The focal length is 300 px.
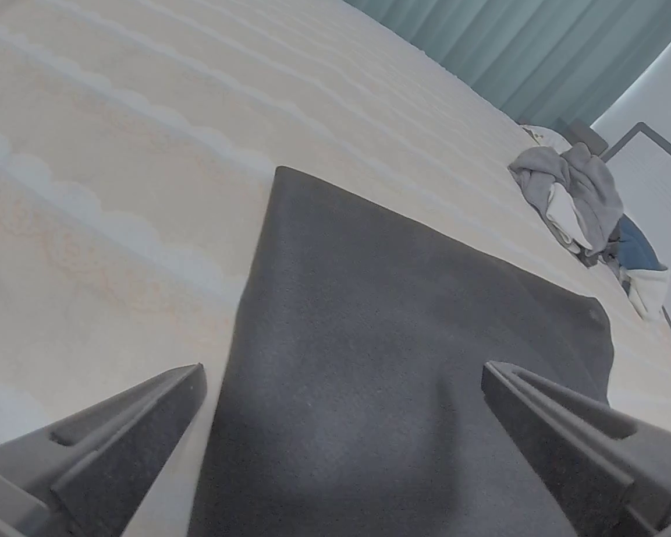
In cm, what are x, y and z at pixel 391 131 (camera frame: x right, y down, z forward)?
(5.8, -14.0, 28.8)

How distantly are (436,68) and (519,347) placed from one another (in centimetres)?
98.9

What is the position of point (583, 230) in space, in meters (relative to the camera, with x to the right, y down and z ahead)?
(0.390, -0.047, 0.387)

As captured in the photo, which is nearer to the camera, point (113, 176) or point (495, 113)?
point (113, 176)

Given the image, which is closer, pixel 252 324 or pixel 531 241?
pixel 252 324

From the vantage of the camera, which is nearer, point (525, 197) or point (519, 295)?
point (519, 295)

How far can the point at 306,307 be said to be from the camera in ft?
0.396

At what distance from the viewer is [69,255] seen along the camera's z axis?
3.46 inches

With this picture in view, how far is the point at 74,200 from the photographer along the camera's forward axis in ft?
0.318

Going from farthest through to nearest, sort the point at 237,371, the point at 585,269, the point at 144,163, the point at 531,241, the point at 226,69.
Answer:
the point at 585,269 → the point at 531,241 → the point at 226,69 → the point at 144,163 → the point at 237,371

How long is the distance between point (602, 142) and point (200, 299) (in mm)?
1890

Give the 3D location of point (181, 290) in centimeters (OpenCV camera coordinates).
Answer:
(-5.7, 0.9, 10.6)

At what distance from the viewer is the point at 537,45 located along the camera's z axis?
3.508 feet

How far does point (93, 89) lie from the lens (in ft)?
0.409

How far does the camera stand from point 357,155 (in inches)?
8.83

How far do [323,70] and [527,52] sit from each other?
1538mm

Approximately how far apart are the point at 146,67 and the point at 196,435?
216mm

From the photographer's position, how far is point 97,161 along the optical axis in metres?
0.110

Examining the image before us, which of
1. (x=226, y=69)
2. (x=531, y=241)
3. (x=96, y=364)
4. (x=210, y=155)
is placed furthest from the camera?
(x=531, y=241)

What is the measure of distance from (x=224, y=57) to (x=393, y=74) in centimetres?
34.8

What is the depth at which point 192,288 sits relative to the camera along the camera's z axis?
10.9 cm

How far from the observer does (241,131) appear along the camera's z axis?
0.557 ft

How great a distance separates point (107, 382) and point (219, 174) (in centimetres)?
10.7
